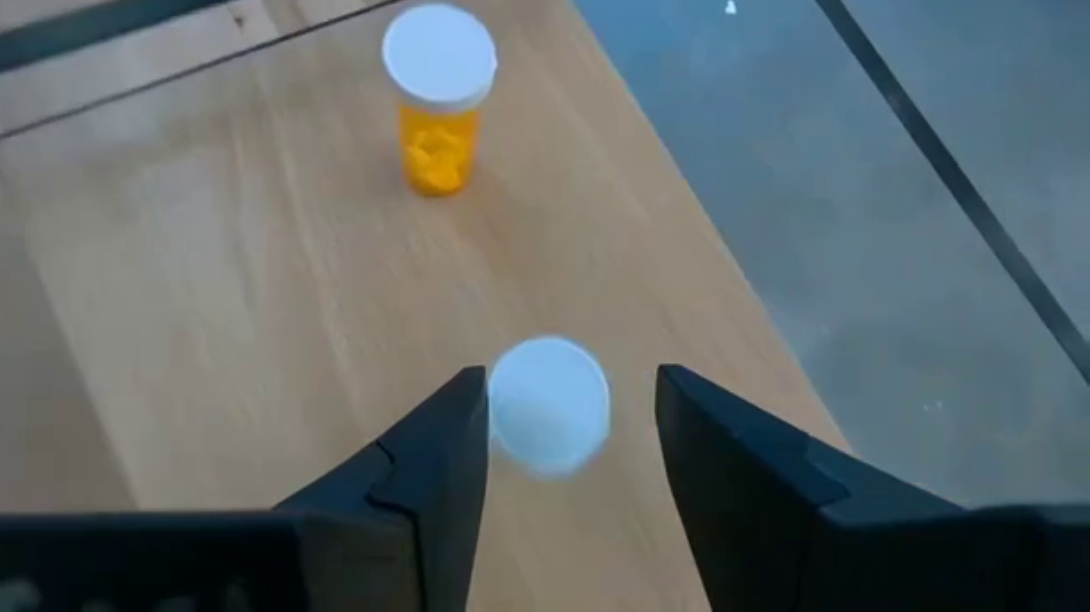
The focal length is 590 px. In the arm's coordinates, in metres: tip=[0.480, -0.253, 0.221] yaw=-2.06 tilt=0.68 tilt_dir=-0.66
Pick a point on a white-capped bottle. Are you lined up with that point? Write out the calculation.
White-capped bottle: at (551, 405)
Going straight down, the gripper lands at: (572, 396)
Error right in the picture ≈ -0.004 m
Error up in the picture ≈ -0.002 m
Picture right, in the arm's axes = (cos(yaw), sin(yaw)) = (cos(-2.06), sin(-2.06)) = (-0.470, -0.883)
Picture up, in the arm's axes = (-sin(yaw), cos(yaw)) = (0.883, -0.470)
Move = error right × picture right + error up × picture up = -0.004 × (-0.470, -0.883) + (-0.002) × (0.883, -0.470) = (0.000, 0.004) m
New position = tip + move = (0.480, -0.253) + (0.000, 0.004) = (0.480, -0.249) m
Length of the move = √(0.000² + 0.004²) = 0.004 m
Lined up (within 0.02 m)? 0.004 < 0.02, so yes
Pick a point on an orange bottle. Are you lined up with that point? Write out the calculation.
Orange bottle: at (437, 121)
Going straight down, the gripper lands at: (572, 396)
Error right in the picture ≈ -0.030 m
Error up in the picture ≈ 0.071 m
Picture right, in the arm's axes = (cos(yaw), sin(yaw)) = (cos(-2.06), sin(-2.06)) = (-0.470, -0.883)
Picture up, in the arm's axes = (-sin(yaw), cos(yaw)) = (0.883, -0.470)
Move = error right × picture right + error up × picture up = -0.030 × (-0.470, -0.883) + 0.071 × (0.883, -0.470) = (0.077, -0.007) m
New position = tip + move = (0.480, -0.253) + (0.077, -0.007) = (0.557, -0.260) m
Length of the move = √(0.077² + (-0.007)²) = 0.077 m
Lined up (within 0.02 m)? 0.077 ≥ 0.02, so no
